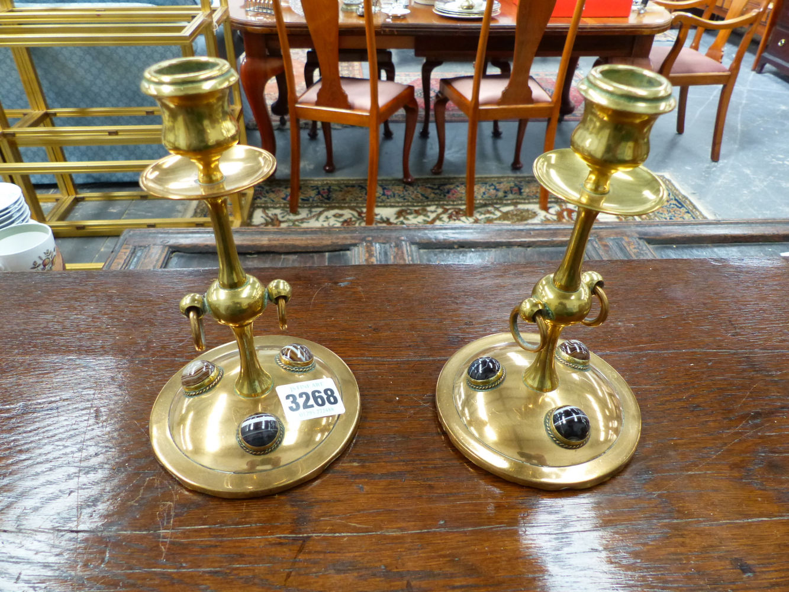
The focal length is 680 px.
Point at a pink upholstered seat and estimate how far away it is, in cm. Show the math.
Location: (358, 92)
Opposite edges: (296, 99), (412, 87)
Span in the image = √((412 − 296)² + (99 − 87)²) = 117 px
Physical span ≈ 45.0 cm
Distance from the camera = focal length × physical span / span in the image = 680 × 45.0 / 117 = 261.5 cm
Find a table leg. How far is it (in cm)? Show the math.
Location: (257, 85)
Opposite edges: (253, 33), (271, 153)
Span in the image = √((271 − 253)² + (153 − 33)²) = 121 px
Physical span ≈ 46.6 cm
Distance from the camera = focal length × physical span / span in the image = 680 × 46.6 / 121 = 261.9 cm
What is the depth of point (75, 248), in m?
2.496
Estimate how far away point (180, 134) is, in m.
0.846
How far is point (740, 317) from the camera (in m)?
1.217
